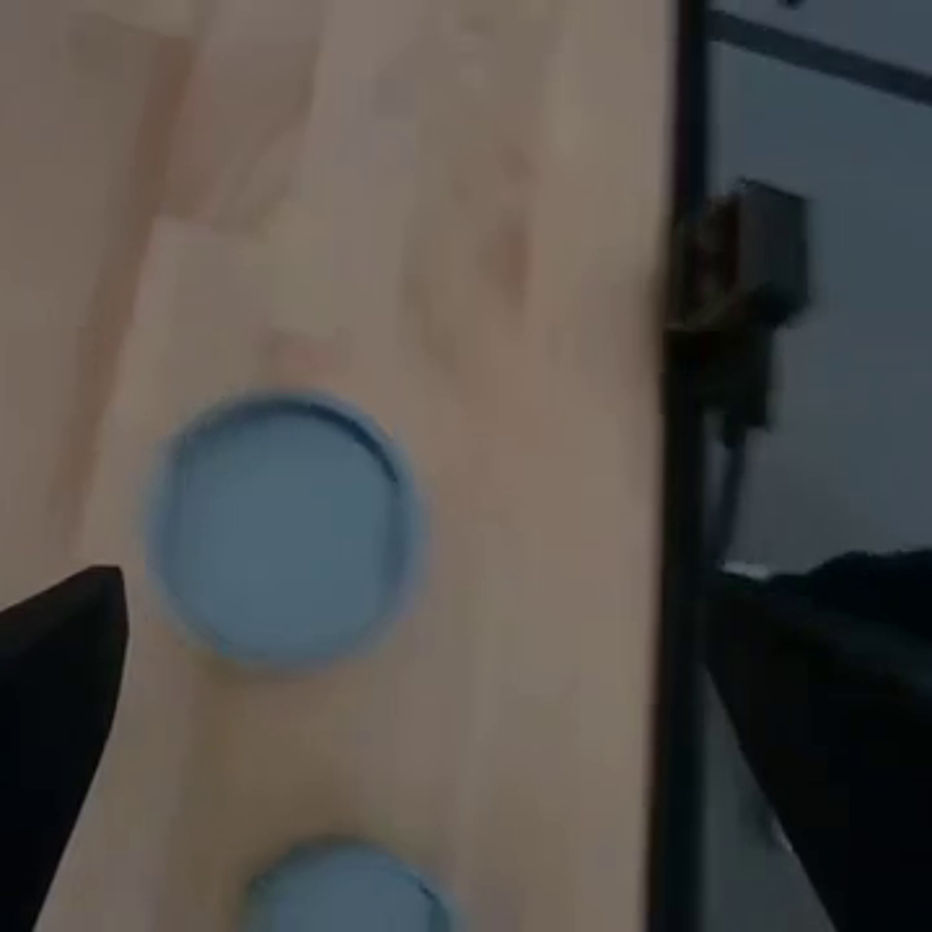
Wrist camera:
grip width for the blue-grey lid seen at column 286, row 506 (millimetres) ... 62
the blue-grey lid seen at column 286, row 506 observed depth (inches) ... 8
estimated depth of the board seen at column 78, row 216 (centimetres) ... 29
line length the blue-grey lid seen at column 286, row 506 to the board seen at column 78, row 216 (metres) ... 0.16
